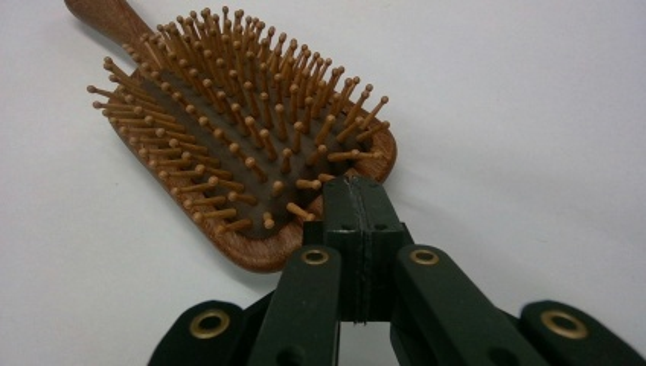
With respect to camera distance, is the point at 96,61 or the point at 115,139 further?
the point at 96,61

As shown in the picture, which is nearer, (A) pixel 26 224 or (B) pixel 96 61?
(A) pixel 26 224

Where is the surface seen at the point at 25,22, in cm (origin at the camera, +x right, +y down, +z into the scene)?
(-19.6, -10.6, 21.8)

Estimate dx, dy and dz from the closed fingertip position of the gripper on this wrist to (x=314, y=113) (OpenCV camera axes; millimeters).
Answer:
(-12, -31, 6)

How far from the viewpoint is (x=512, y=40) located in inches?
7.53

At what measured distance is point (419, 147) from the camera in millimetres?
151

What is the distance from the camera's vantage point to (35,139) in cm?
16.1

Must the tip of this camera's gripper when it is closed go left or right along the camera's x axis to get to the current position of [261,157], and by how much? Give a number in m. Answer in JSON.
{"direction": "left", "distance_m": 0.029}

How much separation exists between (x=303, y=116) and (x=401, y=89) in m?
0.078

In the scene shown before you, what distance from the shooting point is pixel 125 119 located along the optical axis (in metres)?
0.124

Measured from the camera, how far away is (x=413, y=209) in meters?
0.134

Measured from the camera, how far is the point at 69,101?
0.575ft

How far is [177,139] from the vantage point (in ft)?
0.383

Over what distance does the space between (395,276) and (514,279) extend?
0.074 m

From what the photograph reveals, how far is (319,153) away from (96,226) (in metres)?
0.100

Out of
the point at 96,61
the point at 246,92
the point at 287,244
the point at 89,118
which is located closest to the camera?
the point at 287,244

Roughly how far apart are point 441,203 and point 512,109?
6.9 cm

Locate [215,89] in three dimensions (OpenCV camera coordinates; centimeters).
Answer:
(-4.1, -3.6, 12.8)

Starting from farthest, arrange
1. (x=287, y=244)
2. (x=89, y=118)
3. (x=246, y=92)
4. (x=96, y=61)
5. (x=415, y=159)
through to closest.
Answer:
(x=96, y=61)
(x=89, y=118)
(x=415, y=159)
(x=246, y=92)
(x=287, y=244)

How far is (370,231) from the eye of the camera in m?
0.073

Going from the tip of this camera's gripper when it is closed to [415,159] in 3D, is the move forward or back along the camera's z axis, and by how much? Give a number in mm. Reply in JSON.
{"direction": "forward", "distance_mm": 35}

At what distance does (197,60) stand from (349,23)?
107mm

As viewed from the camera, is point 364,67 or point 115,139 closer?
point 115,139

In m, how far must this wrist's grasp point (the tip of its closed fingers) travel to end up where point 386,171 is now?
0.018

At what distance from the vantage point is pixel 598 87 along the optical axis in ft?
0.551

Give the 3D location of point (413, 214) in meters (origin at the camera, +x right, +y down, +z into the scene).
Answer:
(0.037, 0.013, 0.133)

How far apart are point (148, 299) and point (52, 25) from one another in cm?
20.9
